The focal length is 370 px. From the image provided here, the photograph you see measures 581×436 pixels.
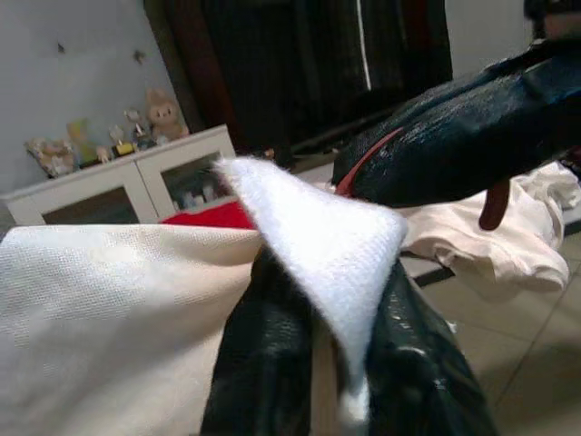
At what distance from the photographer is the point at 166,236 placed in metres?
0.102

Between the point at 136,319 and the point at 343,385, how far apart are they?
0.198ft

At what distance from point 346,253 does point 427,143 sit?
0.159 feet

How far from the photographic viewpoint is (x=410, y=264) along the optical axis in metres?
0.411

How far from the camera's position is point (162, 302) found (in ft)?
0.316

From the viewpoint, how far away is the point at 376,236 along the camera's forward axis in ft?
0.211

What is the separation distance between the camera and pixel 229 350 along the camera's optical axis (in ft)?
0.199

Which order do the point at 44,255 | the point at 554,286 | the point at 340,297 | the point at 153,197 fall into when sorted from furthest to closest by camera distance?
the point at 153,197 > the point at 554,286 > the point at 44,255 > the point at 340,297

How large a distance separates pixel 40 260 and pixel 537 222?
1.388 feet

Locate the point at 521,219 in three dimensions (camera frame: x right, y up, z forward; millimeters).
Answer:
(237, 0, 374)

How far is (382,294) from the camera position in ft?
0.201

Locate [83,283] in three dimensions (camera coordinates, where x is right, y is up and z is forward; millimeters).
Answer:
(-53, -16, 92)

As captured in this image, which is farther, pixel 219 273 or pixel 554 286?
pixel 554 286

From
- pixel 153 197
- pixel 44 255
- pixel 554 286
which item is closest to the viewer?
pixel 44 255

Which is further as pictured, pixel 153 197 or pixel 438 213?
pixel 153 197

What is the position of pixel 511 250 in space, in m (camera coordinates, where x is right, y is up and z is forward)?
(0.207, -0.029, 0.341)

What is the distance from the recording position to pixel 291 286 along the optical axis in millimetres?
61

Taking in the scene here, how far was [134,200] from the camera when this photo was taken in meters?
1.153

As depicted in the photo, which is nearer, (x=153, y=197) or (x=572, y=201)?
(x=572, y=201)

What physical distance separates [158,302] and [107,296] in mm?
12

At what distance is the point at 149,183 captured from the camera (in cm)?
117.8

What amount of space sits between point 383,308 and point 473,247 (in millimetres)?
339
